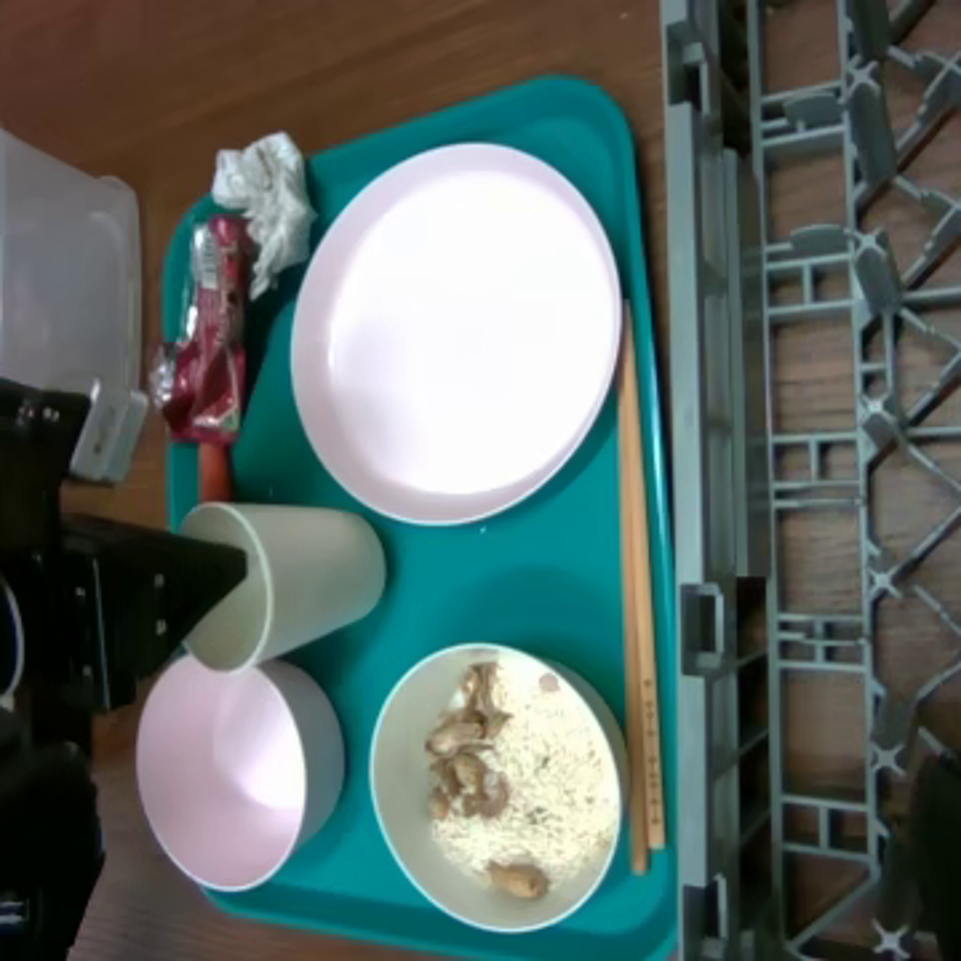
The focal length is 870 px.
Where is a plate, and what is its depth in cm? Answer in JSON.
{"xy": [455, 316], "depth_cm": 44.4}
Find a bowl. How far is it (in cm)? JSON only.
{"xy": [241, 756], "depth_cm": 49.7}
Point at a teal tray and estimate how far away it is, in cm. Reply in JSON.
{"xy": [508, 577], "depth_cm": 42.3}
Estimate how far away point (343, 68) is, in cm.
49.7
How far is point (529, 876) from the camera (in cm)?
37.7
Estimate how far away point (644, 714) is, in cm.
38.1
